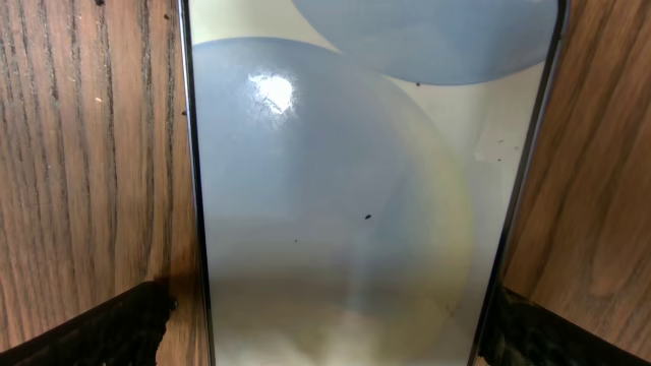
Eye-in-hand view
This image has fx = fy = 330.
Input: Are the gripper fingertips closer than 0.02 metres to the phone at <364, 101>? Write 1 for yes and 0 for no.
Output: 0
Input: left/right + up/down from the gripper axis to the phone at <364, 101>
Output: right: 0.010 metres, up: 0.056 metres
